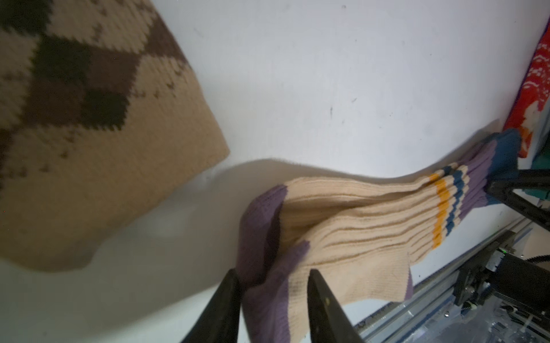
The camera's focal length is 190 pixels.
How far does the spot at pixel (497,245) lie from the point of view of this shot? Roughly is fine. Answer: 13 inches.
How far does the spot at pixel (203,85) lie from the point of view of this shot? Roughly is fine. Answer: 3 inches.
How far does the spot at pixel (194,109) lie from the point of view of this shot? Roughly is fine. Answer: 3 inches.
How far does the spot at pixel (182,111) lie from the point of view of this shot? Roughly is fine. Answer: 3 inches.
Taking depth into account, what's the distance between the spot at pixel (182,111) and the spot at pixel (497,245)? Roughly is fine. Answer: It comes to 20 inches.
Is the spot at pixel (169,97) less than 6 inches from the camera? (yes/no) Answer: yes
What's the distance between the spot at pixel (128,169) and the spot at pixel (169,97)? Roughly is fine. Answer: My estimate is 1 inch.
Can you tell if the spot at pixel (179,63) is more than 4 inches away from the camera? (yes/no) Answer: no
